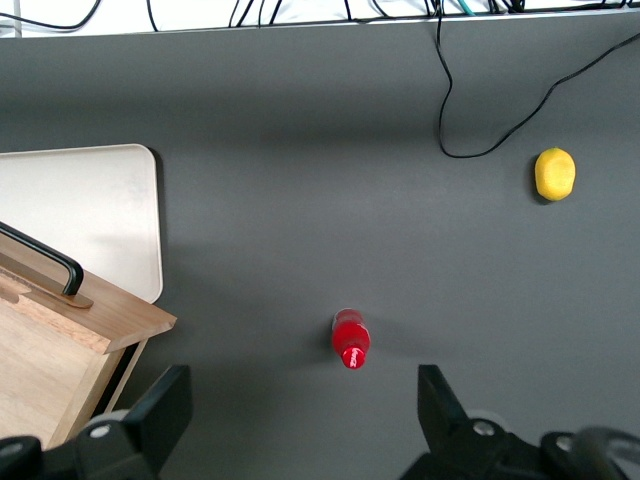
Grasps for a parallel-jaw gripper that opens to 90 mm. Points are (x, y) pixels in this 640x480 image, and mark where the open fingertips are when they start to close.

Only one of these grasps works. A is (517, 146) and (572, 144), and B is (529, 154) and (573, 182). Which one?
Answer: B

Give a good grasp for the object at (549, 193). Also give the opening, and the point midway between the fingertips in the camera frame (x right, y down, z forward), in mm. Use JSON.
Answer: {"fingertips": [[542, 148], [551, 204]], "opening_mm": 90, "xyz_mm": [355, -102, 612]}

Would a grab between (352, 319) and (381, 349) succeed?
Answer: No

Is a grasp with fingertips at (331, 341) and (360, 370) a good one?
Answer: Yes

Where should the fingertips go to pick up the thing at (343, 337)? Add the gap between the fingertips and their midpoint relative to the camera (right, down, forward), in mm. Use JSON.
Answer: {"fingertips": [[329, 366], [373, 329]], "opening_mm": 71, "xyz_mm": [32, 133, 473]}

